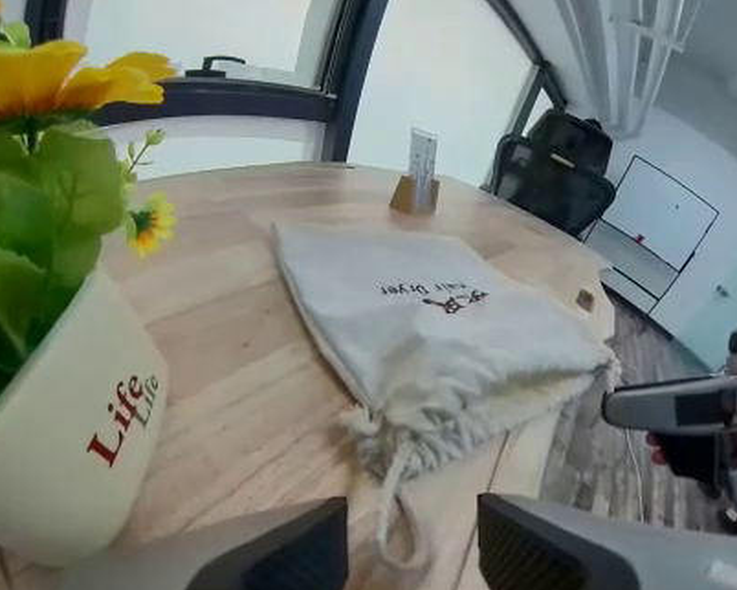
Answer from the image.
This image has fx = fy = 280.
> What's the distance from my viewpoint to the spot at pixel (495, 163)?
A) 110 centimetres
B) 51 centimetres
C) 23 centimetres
A
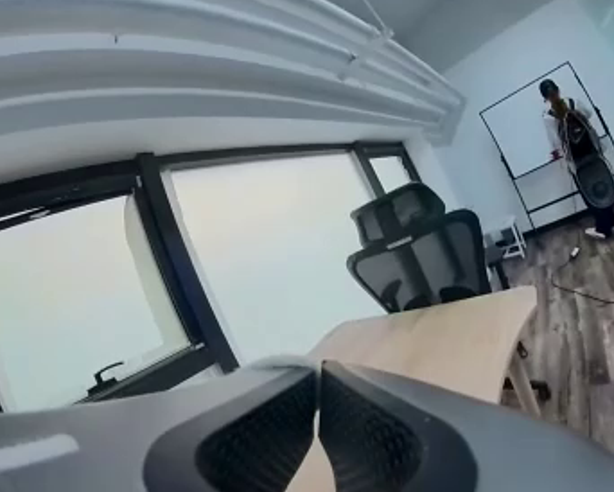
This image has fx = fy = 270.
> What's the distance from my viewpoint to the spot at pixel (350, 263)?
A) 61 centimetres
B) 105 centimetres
B
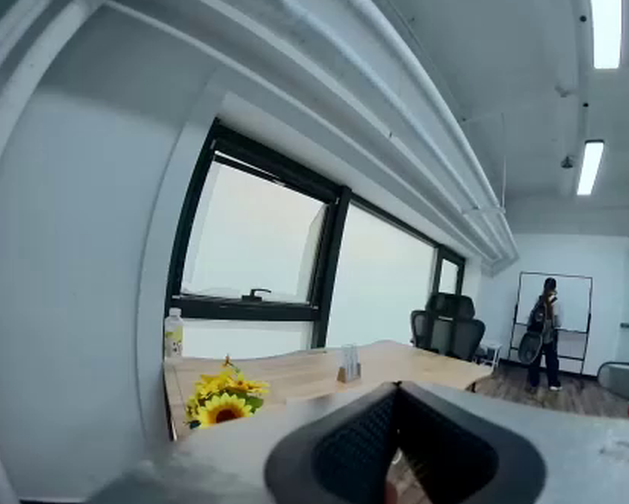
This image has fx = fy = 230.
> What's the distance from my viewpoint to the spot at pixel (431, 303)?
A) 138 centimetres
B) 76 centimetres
A
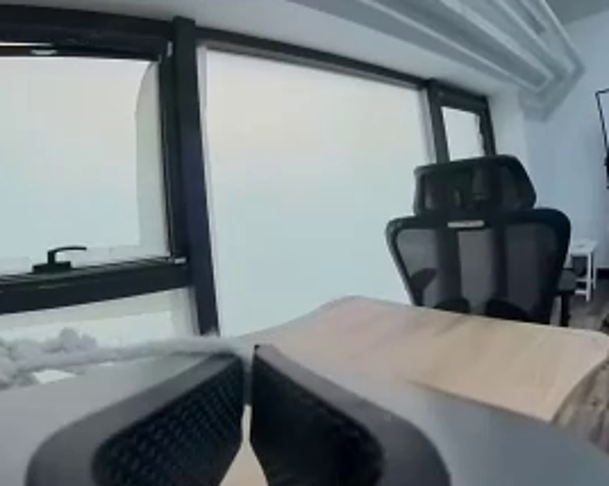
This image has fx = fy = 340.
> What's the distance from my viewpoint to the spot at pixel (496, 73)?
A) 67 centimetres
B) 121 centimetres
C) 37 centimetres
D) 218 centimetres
D
